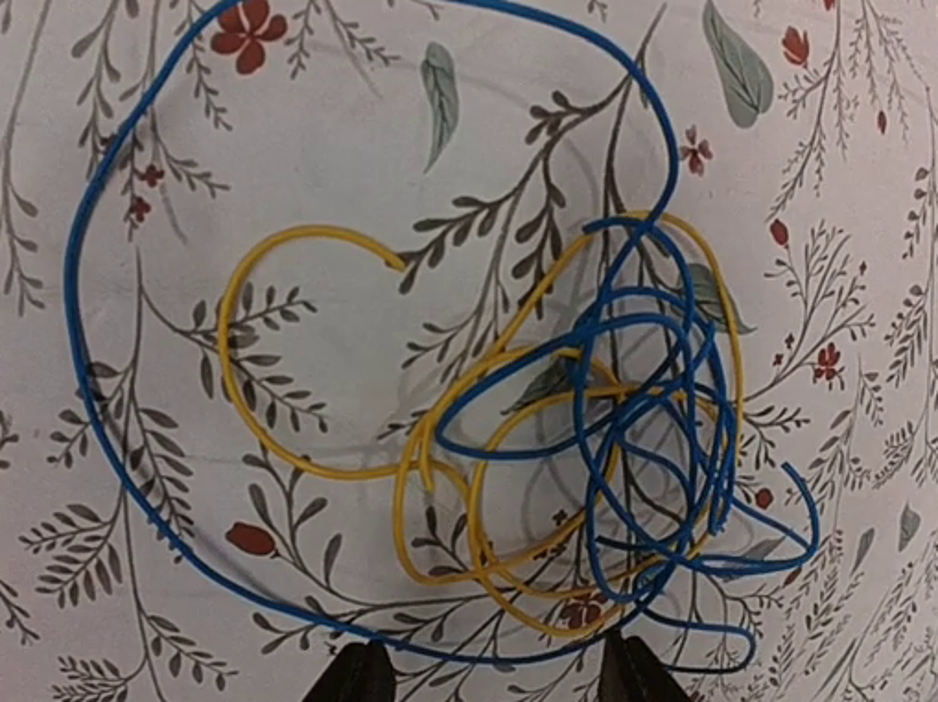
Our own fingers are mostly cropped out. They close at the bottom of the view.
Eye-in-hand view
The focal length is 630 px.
Q1. How far forward along the gripper's pointing direction does the knot at (x=629, y=424) sit relative to the gripper's fingertips (cm)? A rough figure will do.
A1. About 7cm.

Q2. Tell me if the knot at (x=629, y=424) is further right than the fingers.
A2. Yes.

